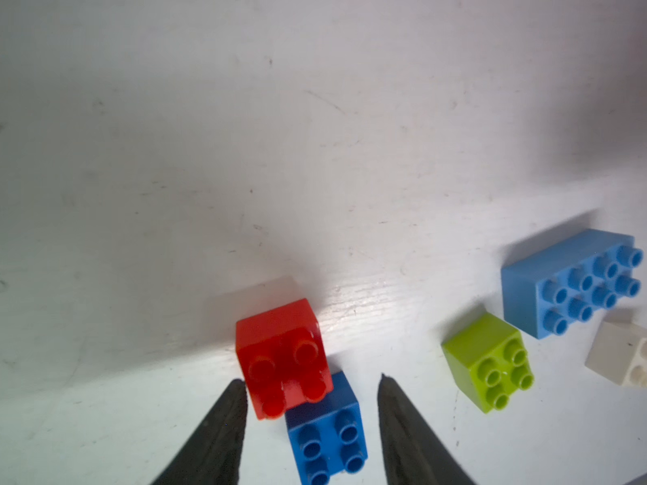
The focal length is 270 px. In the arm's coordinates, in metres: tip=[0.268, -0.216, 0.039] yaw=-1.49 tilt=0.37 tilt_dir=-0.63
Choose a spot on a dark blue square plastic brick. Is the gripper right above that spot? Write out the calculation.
Dark blue square plastic brick: at (325, 429)
Spot straight below the gripper: (311, 379)
Offset right in the image ≈ 0.007 m
Offset up in the image ≈ -0.026 m
Image right, in the arm's axes = (cos(yaw), sin(yaw)) = (cos(-1.49), sin(-1.49)) = (0.081, -0.997)
Image up, in the arm's axes = (-sin(yaw), cos(yaw)) = (0.997, 0.081)
Move = offset right × image right + offset up × image up = 0.007 × (0.081, -0.997) + (-0.026) × (0.997, 0.081) = (-0.025, -0.009) m
Goal = tip + move = (0.268, -0.216) + (-0.025, -0.009) = (0.243, -0.225) m
Length of the move = √((-0.025)² + (-0.009)²) = 0.027 m
Lined up (within 0.02 m)? 0.027 ≥ 0.02, so no
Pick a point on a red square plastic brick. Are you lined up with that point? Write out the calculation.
Red square plastic brick: at (283, 356)
Spot straight below the gripper: (311, 379)
Offset right in the image ≈ -0.010 m
Offset up in the image ≈ 0.009 m
Image right, in the arm's axes = (cos(yaw), sin(yaw)) = (cos(-1.49), sin(-1.49)) = (0.081, -0.997)
Image up, in the arm's axes = (-sin(yaw), cos(yaw)) = (0.997, 0.081)
Move = offset right × image right + offset up × image up = -0.010 × (0.081, -0.997) + 0.009 × (0.997, 0.081) = (0.008, 0.011) m
Goal = tip + move = (0.268, -0.216) + (0.008, 0.011) = (0.276, -0.205) m
Length of the move = √(0.008² + 0.011²) = 0.014 m
Lined up (within 0.02 m)? 0.014 < 0.02, so yes
